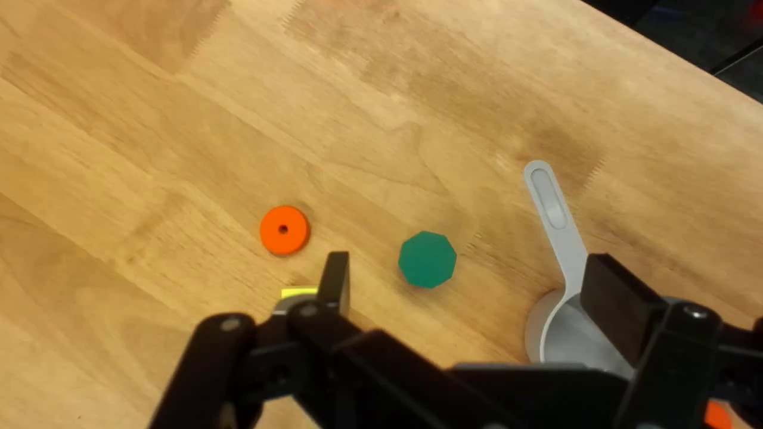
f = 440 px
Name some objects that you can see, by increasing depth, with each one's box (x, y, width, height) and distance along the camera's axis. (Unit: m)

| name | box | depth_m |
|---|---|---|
| green octagonal block | [399, 231, 58, 58] | 0.294 |
| gray measuring cup | [524, 160, 109, 218] | 0.324 |
| orange round disc | [260, 206, 49, 50] | 0.335 |

